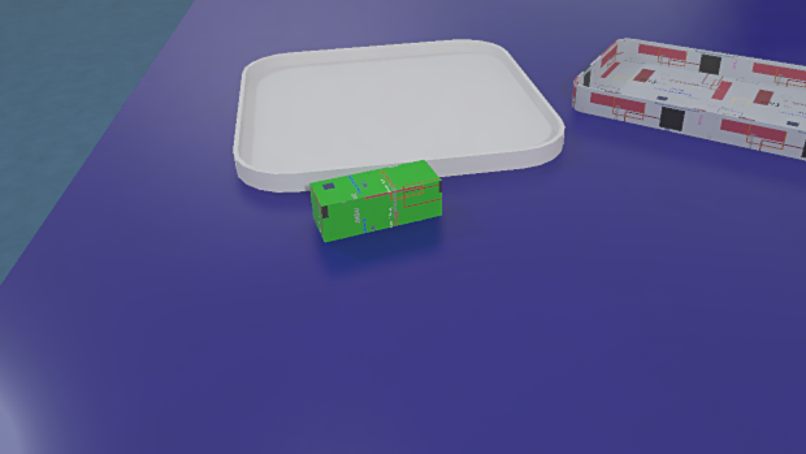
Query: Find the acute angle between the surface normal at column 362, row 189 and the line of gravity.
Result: 1°
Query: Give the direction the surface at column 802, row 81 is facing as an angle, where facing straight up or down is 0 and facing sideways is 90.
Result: 90°
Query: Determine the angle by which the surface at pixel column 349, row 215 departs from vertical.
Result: 0°
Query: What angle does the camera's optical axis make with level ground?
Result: 34°
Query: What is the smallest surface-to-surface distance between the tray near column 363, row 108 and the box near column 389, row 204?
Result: 2 centimeters
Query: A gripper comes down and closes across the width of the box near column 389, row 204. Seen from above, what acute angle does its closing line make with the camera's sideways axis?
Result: 71°
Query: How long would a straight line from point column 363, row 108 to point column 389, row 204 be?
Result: 18 centimeters
